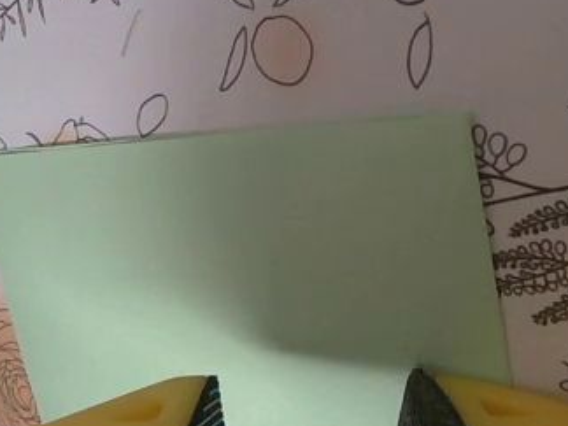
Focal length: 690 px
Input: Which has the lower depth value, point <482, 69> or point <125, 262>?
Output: Point <482, 69>
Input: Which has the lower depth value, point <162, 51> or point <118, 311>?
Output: Point <162, 51>
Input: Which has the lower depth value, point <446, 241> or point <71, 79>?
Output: Point <446, 241>
